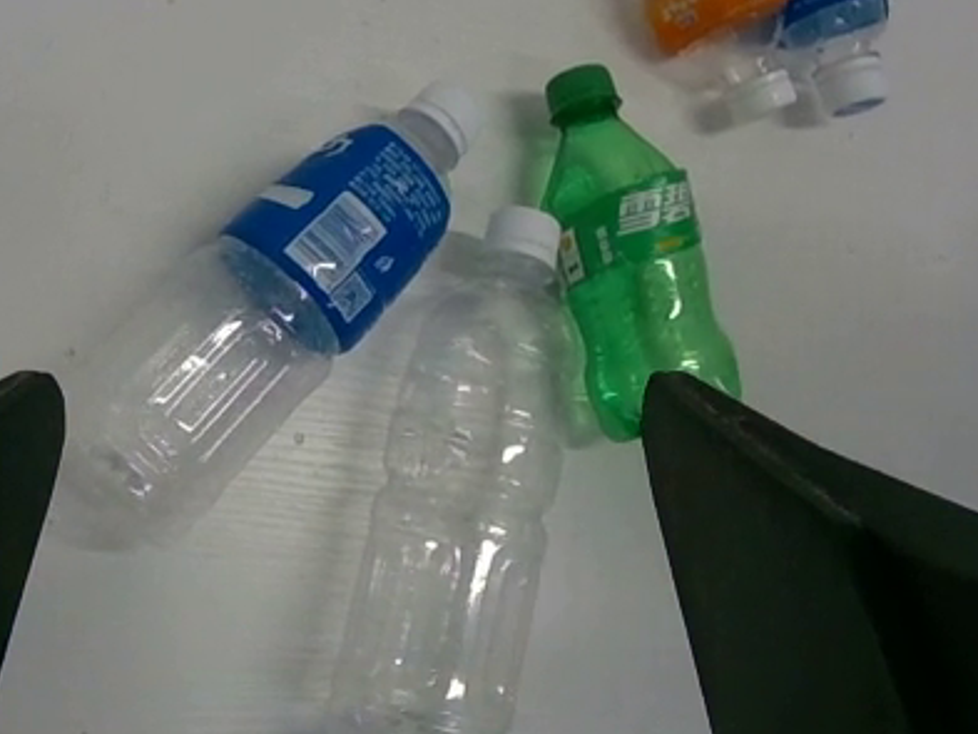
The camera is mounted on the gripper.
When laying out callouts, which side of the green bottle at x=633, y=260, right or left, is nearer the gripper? left
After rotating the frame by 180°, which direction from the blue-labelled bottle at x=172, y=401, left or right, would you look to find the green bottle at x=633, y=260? left
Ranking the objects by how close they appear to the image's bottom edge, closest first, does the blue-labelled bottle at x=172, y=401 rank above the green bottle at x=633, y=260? yes
